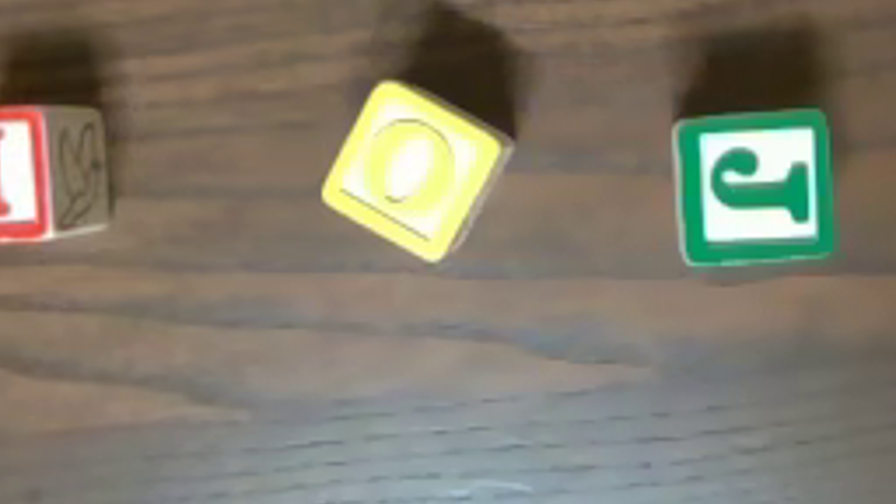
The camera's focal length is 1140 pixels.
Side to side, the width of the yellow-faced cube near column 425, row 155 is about 3 centimeters.
